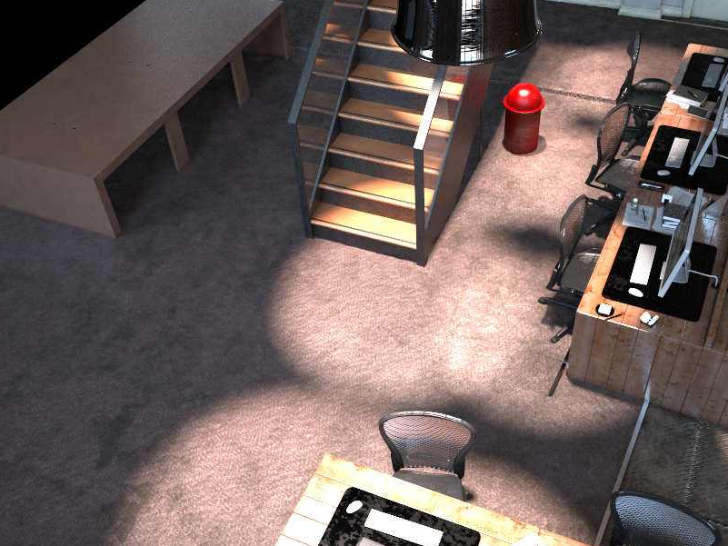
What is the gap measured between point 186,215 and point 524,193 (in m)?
3.34

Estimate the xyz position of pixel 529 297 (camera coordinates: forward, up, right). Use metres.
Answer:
(6.88, -0.21, 1.42)

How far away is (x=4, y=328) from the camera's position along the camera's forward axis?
7.04 metres

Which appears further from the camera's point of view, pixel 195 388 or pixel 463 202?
pixel 463 202

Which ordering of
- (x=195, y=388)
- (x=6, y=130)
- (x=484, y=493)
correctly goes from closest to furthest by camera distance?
1. (x=484, y=493)
2. (x=195, y=388)
3. (x=6, y=130)

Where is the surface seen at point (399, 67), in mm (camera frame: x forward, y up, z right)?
(7543, 1912, 331)

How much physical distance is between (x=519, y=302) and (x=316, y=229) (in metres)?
2.01

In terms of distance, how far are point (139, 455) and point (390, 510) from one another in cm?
224

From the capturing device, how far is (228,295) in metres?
7.15

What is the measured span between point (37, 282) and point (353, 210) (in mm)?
2974

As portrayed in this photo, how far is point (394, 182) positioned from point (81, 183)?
2868 millimetres

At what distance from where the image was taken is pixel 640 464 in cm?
565

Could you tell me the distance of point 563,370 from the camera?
20.7ft

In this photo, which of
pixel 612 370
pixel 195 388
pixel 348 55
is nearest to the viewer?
pixel 612 370

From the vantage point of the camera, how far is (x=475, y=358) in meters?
6.44

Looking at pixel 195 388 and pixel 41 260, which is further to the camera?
pixel 41 260

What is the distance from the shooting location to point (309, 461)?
585 centimetres

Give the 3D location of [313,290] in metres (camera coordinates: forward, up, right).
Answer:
(7.12, -0.15, -0.45)

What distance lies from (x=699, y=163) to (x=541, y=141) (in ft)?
7.21

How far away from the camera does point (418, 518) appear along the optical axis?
4.65 m

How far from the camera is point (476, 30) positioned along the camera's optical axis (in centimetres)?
224

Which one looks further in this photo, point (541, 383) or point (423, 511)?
point (541, 383)

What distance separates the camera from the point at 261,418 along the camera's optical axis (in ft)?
20.2
